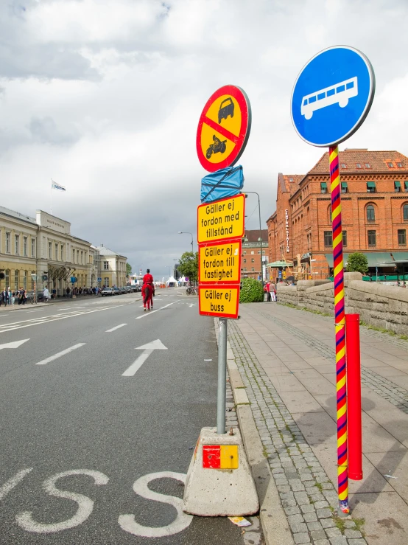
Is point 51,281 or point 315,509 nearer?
point 315,509

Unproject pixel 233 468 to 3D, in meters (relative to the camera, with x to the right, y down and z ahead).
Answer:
(0.20, 1.34, 2.97)

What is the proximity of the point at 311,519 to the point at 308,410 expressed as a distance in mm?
2212

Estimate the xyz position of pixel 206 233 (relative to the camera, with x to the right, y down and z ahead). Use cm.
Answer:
(2, -31, 344)

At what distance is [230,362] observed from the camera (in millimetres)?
7684

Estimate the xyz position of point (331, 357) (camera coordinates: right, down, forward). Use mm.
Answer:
(2338, 1550, 7949)

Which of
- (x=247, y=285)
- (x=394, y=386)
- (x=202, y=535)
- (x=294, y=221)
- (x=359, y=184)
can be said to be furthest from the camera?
(x=294, y=221)

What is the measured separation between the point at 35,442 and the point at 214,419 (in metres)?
1.88

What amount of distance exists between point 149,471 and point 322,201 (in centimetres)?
5302

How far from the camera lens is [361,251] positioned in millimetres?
53500

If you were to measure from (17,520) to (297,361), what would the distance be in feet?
18.2

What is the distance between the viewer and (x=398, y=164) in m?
56.0

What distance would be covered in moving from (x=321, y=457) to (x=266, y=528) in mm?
1119

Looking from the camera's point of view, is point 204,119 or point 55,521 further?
point 204,119

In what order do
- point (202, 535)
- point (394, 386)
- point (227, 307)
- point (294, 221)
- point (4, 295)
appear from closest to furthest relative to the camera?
point (202, 535)
point (227, 307)
point (394, 386)
point (4, 295)
point (294, 221)

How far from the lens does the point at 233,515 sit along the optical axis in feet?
9.45

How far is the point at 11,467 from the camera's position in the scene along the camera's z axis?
3.62 metres

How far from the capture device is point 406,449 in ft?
12.0

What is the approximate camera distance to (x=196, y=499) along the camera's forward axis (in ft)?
9.57

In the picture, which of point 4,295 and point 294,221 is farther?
point 294,221

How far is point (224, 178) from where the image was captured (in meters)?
3.32

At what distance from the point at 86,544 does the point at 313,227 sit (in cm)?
5303

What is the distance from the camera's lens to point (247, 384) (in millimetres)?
6082
